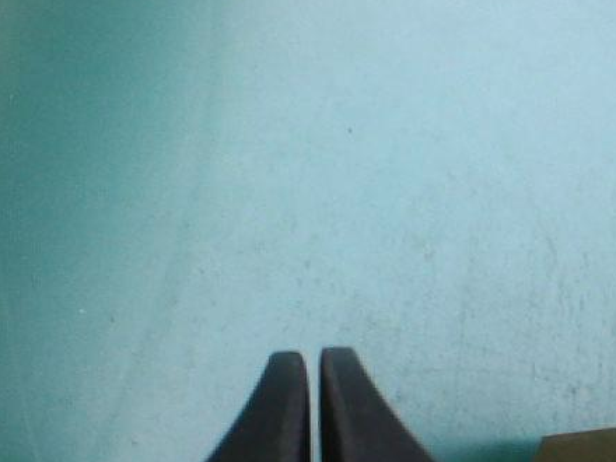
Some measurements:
* **camera range gap the surface at [585, 115] over the surface at [91, 4] (m):** 0.147
* **camera range gap the surface at [529, 37] over the surface at [213, 261] (m):** 0.163
* **range to the surface at [118, 175] (m):** 0.308
* **the surface at [170, 298] depth estimate (m):** 0.300
